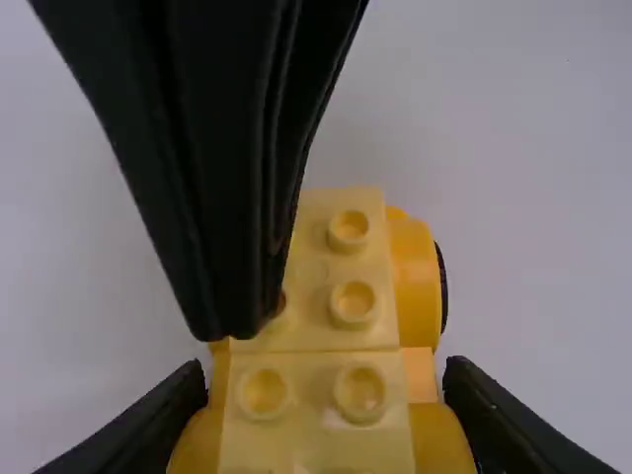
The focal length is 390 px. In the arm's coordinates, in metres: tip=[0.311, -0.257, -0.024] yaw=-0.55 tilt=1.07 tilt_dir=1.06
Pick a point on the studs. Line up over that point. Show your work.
Studs: at (354, 303)
Spot straight below the gripper: (326, 380)
Gap right in the image ~ 0.008 m
Gap up in the image ~ 0.005 m
Image right, in the arm's axes = (cos(yaw), sin(yaw)) = (cos(-0.55), sin(-0.55)) = (0.853, -0.523)
Image up, in the arm's axes = (-sin(yaw), cos(yaw)) = (0.523, 0.853)
Move = gap right * image right + gap up * image up = 0.008 * (0.853, -0.523) + 0.005 * (0.523, 0.853) = (0.009, 0.000) m
New position = tip + move = (0.311, -0.257) + (0.009, 0.000) = (0.320, -0.257) m
Length of the move = sqrt(0.009**2 + 0.000**2) = 0.009 m
Lined up before moving (within 0.02 m)? 0.009 < 0.02, so yes
